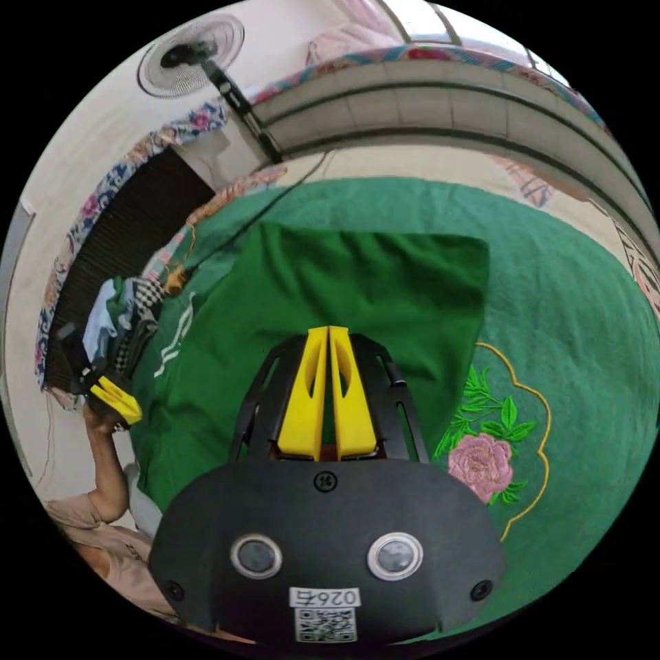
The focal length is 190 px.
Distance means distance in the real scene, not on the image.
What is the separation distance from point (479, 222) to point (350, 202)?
8.76 inches

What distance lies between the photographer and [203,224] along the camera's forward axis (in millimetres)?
606

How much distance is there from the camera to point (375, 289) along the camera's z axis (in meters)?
0.232

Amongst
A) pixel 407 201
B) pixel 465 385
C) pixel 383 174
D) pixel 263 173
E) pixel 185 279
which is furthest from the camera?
pixel 263 173

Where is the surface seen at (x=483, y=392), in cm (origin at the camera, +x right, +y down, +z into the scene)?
(15.7, 6.0, 15.8)

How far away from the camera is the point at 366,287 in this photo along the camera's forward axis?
0.237 meters

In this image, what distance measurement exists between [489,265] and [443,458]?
0.759ft

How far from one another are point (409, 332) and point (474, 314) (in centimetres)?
8.0

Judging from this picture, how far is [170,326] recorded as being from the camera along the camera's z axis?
449 millimetres

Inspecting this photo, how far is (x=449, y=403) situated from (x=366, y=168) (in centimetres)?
51.6

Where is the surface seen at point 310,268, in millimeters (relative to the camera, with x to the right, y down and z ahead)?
(-33, -99, 278)

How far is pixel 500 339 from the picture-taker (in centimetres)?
16.6

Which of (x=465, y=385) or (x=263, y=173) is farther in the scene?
(x=263, y=173)

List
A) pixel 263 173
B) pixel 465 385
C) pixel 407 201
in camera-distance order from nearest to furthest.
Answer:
1. pixel 465 385
2. pixel 407 201
3. pixel 263 173

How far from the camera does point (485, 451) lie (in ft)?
0.444

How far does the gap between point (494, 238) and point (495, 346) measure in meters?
0.151

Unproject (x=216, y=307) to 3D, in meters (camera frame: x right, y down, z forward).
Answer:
(-0.200, -0.046, 0.297)

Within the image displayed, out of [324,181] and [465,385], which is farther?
[324,181]

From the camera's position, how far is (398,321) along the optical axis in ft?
0.698

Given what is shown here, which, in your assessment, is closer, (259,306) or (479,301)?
(479,301)

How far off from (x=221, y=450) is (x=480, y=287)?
0.394 meters

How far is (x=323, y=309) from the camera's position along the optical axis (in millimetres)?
251

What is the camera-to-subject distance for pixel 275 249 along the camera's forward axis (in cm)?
31.1
